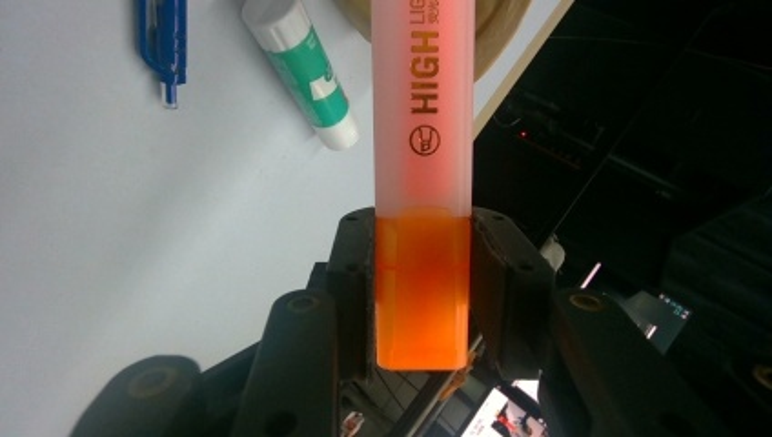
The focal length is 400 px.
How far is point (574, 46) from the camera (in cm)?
140.1
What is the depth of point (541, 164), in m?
1.964
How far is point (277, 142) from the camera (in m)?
0.226
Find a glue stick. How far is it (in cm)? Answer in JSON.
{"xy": [277, 20], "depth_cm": 15.6}
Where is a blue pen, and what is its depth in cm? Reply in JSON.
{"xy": [162, 48], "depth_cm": 14.2}
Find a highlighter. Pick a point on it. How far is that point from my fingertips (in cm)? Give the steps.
Where the fingertips would meet: at (416, 241), depth ≈ 11.2 cm
Highlighter: at (421, 28), depth ≈ 7.8 cm
Ahead = object depth - fingertip depth = 7.8 - 11.2 = -3.4 cm
Right of the fingertips ≈ -0.2 cm
Down from the fingertips ≈ -4.4 cm
Distance = √(ahead² + right² + down²) = √((-3.4)² + (-0.2)² + (-4.4)²) = 5.6 cm
